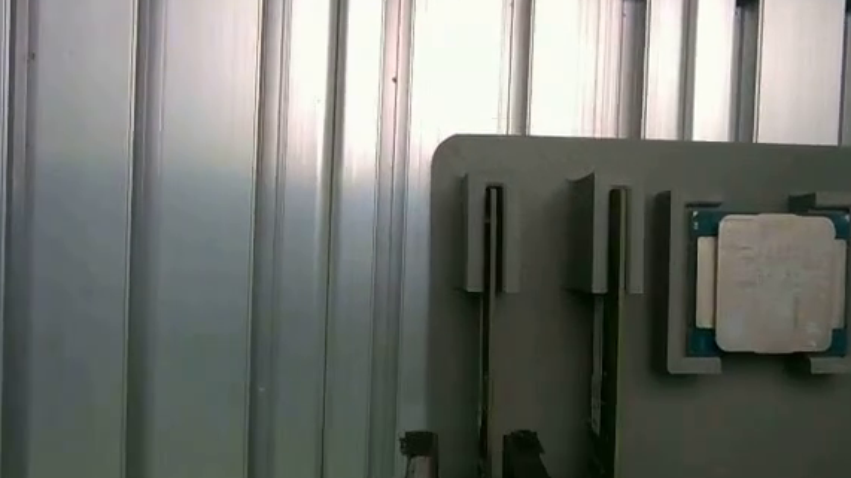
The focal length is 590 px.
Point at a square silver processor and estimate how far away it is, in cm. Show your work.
Pixel: (777, 261)
Edges: (777, 215), (777, 353)
Size in the image = 353 − 215 = 138 px
Actual size ≈ 4.3 cm
Distance from the camera = focal length × actual size ÷ size in the image = 590 × 4.3 ÷ 138 = 18.4 cm
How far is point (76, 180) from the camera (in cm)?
18.6
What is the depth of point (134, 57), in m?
0.187
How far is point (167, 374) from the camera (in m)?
0.189
